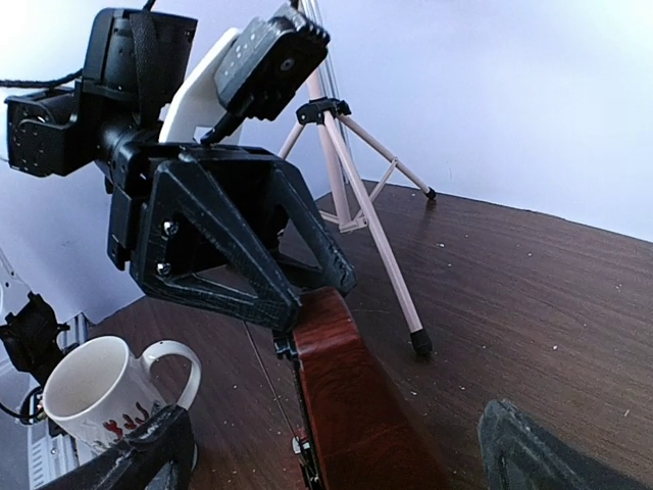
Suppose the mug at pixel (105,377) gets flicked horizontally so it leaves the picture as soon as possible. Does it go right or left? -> left
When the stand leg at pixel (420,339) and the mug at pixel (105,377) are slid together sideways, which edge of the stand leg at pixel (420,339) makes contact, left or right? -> left
